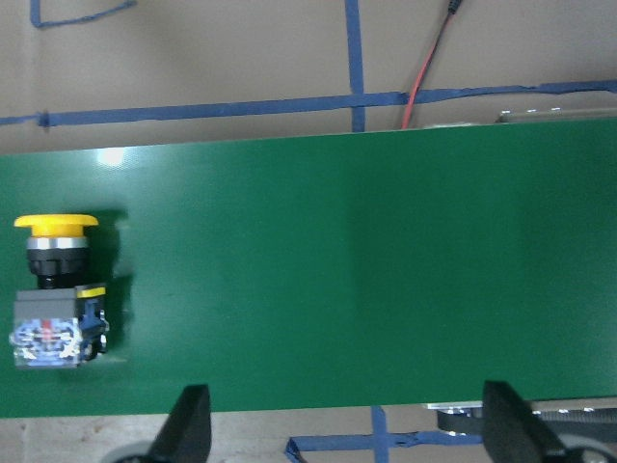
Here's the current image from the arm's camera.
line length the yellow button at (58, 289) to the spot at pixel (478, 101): 29.8 centimeters
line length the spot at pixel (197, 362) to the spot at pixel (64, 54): 26.3 centimeters
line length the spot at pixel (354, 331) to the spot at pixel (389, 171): 9.2 centimeters
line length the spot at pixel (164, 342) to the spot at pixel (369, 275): 12.2 centimeters
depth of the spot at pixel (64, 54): 34.5 centimeters
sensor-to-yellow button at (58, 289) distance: 23.3 centimeters
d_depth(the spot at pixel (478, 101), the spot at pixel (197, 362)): 7.6 centimeters
